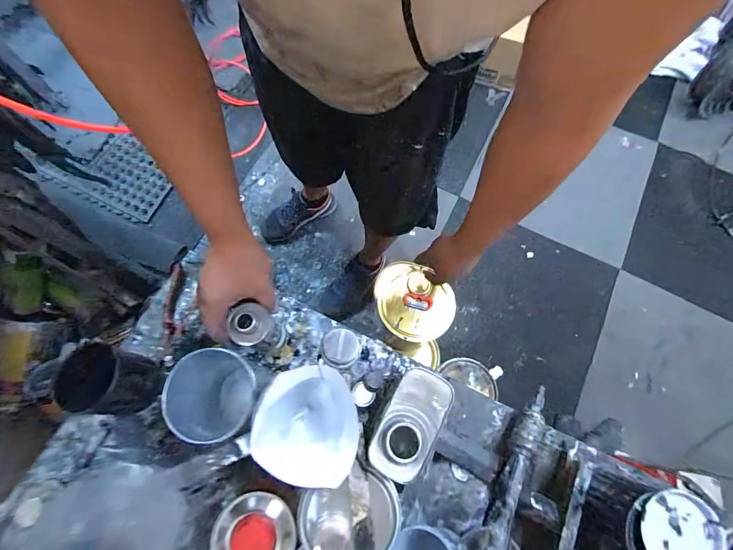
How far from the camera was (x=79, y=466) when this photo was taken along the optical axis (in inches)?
19.21

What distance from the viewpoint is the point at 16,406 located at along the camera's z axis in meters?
0.782

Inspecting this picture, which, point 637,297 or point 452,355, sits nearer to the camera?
point 452,355

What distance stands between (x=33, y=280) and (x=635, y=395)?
5.594 feet

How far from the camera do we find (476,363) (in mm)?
895

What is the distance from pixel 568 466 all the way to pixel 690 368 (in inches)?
38.59

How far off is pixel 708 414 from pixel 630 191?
0.811 meters

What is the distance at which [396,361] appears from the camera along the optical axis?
1.821 feet

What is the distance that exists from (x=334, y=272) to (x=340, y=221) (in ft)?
0.611

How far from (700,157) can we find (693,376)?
2.893 feet

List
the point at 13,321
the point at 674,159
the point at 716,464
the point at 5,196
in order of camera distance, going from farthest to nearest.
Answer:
the point at 674,159 → the point at 716,464 → the point at 13,321 → the point at 5,196

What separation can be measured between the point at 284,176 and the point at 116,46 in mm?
1033

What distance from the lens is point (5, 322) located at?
2.601ft

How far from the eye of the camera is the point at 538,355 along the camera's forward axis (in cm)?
109.2

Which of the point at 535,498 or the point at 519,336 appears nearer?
the point at 535,498

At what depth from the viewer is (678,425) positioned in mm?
1036

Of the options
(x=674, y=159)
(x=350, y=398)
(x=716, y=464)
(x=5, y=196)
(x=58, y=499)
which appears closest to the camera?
(x=58, y=499)

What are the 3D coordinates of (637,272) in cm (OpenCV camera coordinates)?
(108.7, -1.1, 140.2)

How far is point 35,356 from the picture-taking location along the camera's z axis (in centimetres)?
84.2

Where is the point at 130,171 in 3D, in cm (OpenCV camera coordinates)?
(-84.2, -37.0, 124.6)

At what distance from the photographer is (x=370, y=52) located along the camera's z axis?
0.327 metres

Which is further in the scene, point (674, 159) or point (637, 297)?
point (674, 159)

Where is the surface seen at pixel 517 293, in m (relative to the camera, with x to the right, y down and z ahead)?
(0.499, 0.060, 1.157)
